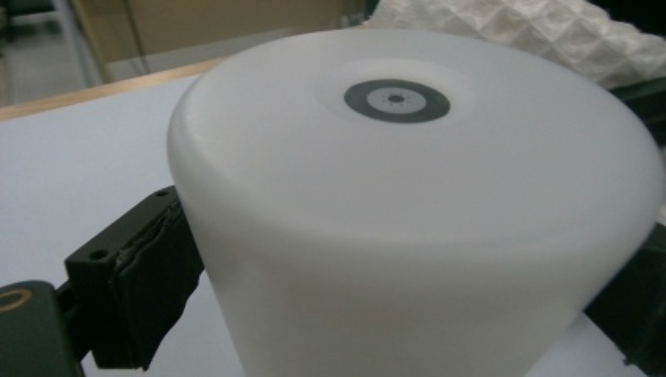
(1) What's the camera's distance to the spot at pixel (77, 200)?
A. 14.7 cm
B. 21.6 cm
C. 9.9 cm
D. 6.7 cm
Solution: B. 21.6 cm
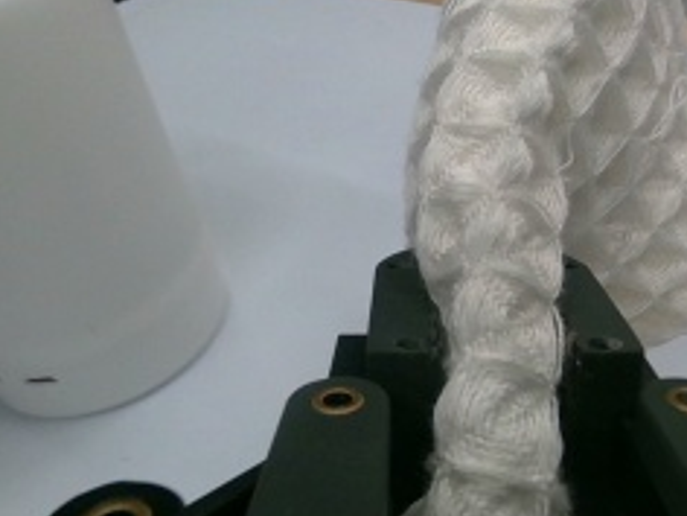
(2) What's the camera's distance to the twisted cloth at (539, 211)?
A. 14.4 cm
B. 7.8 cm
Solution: B. 7.8 cm
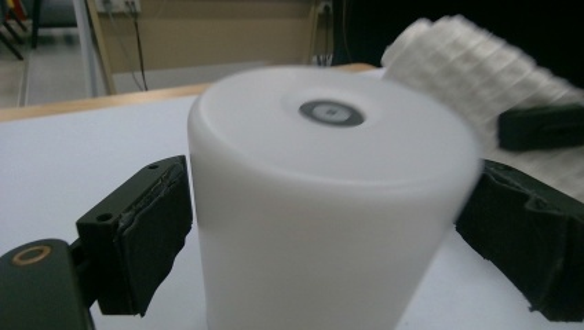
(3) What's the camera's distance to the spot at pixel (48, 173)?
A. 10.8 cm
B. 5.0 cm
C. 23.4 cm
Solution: C. 23.4 cm
